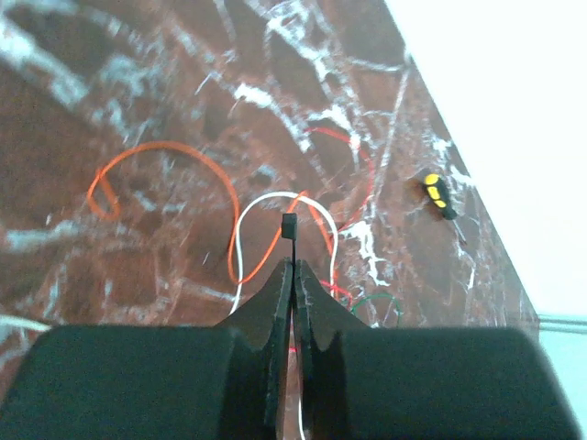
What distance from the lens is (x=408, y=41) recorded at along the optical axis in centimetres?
49.2

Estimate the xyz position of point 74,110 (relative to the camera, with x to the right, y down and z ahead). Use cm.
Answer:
(-12.1, -6.1, 19.5)

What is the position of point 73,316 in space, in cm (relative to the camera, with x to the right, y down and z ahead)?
(-11.4, 5.0, 18.4)

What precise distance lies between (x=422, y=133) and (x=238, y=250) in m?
0.344

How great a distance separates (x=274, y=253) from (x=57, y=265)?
0.482ft

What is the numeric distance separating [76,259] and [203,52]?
0.165m

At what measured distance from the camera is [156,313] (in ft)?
0.701

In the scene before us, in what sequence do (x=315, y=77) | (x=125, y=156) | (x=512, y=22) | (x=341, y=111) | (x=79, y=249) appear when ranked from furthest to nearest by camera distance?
(x=512, y=22), (x=341, y=111), (x=315, y=77), (x=125, y=156), (x=79, y=249)

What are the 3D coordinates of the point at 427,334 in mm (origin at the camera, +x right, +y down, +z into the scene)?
(14, 12, 37)

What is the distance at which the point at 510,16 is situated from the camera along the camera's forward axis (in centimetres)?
44.0

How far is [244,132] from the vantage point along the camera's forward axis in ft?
0.903

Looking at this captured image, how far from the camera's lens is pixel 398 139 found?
442 mm

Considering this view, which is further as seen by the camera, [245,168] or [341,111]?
[341,111]

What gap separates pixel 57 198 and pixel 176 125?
3.39 inches

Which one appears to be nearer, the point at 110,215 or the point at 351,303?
the point at 110,215

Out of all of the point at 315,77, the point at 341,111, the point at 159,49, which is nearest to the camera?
the point at 159,49

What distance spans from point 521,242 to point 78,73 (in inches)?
29.72

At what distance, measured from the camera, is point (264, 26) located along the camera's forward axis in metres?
0.302

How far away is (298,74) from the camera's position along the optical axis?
0.326m

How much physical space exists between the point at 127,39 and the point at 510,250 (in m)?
0.726

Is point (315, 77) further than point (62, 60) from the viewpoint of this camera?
Yes

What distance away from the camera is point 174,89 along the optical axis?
0.782 ft

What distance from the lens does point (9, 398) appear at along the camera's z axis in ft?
0.110
